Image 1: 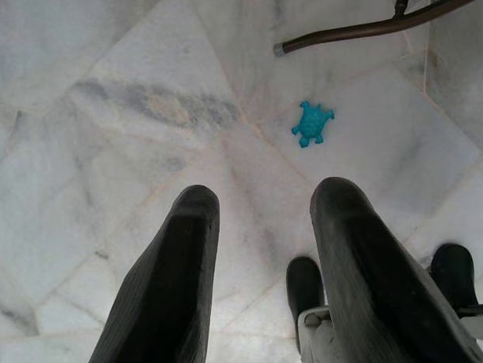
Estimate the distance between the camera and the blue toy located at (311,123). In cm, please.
65.1 centimetres
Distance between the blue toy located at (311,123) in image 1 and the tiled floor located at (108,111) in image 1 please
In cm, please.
45.1 centimetres
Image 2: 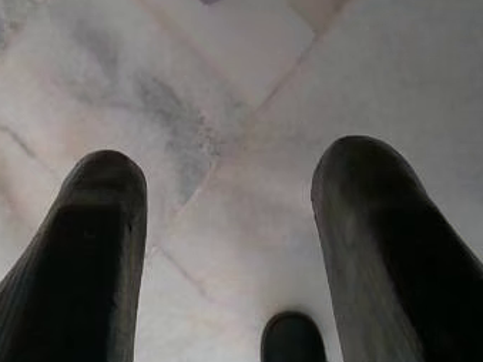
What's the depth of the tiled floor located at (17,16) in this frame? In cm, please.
67.9 centimetres
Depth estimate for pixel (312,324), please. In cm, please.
66.2 centimetres
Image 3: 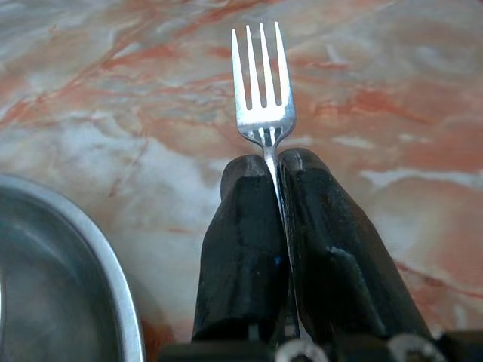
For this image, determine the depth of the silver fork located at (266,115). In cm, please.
11.7 centimetres
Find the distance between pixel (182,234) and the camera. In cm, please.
14.4 centimetres
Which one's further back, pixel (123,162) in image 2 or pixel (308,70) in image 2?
pixel (308,70) in image 2
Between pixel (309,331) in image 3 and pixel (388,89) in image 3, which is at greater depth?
pixel (388,89) in image 3
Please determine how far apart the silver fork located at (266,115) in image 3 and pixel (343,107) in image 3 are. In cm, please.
10.8 centimetres
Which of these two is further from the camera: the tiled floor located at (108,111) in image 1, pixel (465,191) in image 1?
the tiled floor located at (108,111) in image 1
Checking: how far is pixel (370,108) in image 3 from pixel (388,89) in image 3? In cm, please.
2.9 centimetres
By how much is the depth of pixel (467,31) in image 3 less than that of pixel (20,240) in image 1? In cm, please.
44.9 centimetres
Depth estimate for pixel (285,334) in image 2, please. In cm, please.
64.4 centimetres
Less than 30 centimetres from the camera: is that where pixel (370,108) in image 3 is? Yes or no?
yes
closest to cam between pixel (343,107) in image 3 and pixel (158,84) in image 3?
pixel (343,107) in image 3
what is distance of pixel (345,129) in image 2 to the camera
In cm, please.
68.0 centimetres
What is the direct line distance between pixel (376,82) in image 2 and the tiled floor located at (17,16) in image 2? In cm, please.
43.8 centimetres
